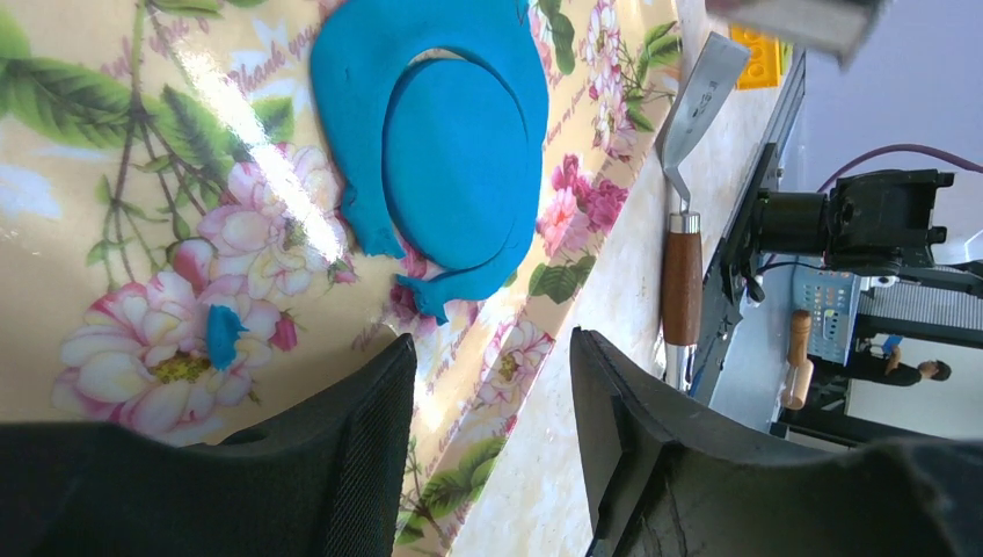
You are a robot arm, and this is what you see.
What's the straight-line gap from fingertip to the tiny blue crumb at (223, 330) (m)? Just the number.
0.073
